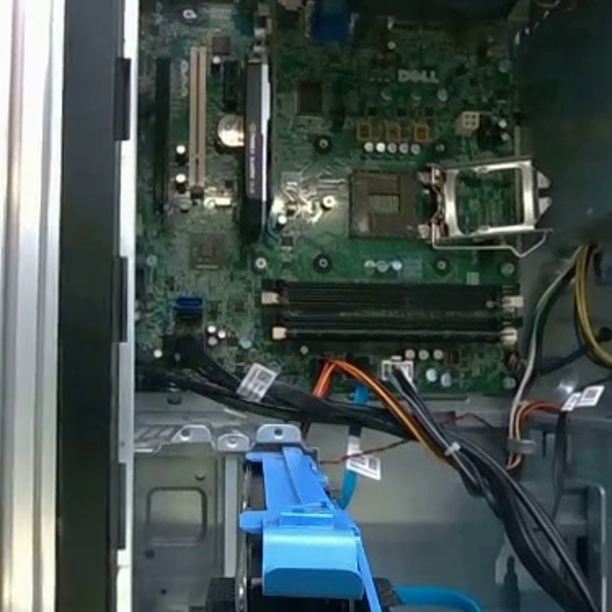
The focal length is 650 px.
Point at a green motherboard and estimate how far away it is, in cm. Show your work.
Pixel: (390, 102)
Endpoints: (321, 357), (332, 43)
Size in the image = √((332 − 321)² + (357 − 43)²) = 314 px
Real size ≈ 20.0 cm
Distance from the camera = focal length × real size ÷ size in the image = 650 × 20.0 ÷ 314 = 41.4 cm
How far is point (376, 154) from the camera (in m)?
0.404
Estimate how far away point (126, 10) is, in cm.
24.2
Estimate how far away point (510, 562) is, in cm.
35.9
